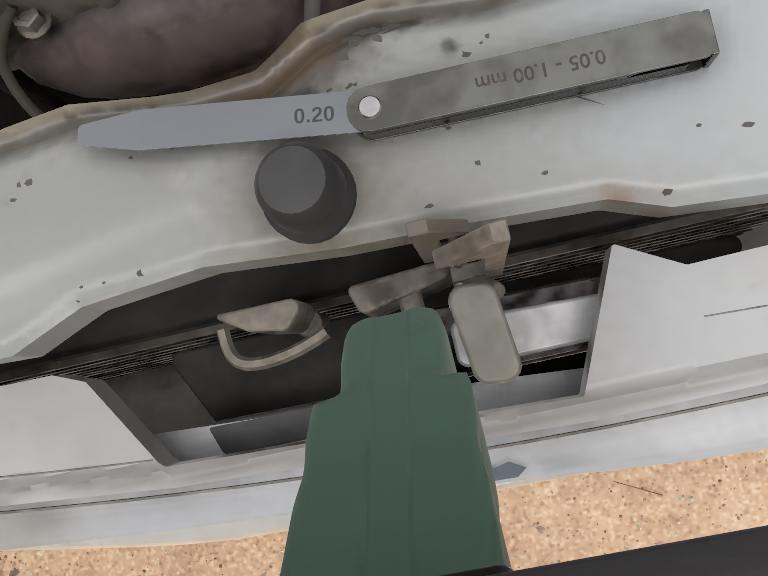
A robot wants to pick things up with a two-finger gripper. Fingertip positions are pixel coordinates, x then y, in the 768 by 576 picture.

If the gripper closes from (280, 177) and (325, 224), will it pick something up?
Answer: No

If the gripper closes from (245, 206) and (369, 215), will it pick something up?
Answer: Yes

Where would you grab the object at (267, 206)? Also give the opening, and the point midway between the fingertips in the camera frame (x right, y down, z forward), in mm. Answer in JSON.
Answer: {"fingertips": [[258, 256], [363, 138]], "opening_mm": 47, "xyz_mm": [-22, -27, 210]}

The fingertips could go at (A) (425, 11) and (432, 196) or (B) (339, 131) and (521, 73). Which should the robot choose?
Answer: A

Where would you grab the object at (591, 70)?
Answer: [[396, 29], [435, 187]]

